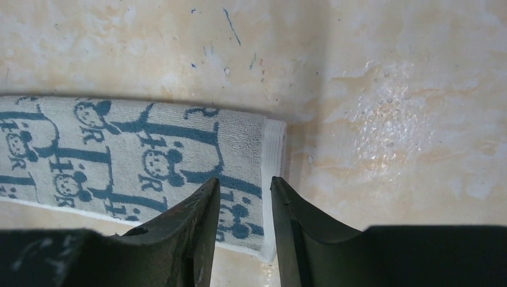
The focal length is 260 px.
[request] What's the left-right separation from the fingertips to the towel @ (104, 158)? Tell me briefly.
[reply] 5.1 inches to the left, roughly.
[request] What is the forward (approach-axis) distance from the jaw tips to the towel? Tell me briefly.
[reply] Something like 2.3 inches.
